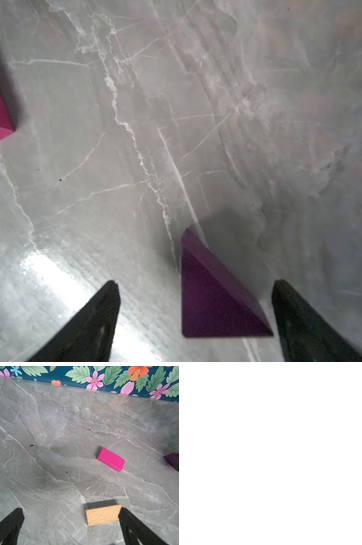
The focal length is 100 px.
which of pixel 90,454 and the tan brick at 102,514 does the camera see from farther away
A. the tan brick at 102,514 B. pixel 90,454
B. pixel 90,454
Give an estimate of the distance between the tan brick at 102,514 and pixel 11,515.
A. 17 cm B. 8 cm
A. 17 cm
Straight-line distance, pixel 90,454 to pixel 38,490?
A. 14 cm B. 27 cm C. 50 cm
A. 14 cm
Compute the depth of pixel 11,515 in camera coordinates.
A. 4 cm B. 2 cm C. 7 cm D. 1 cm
C. 7 cm
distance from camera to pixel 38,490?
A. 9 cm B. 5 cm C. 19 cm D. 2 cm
C. 19 cm
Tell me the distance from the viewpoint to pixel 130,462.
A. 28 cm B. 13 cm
A. 28 cm
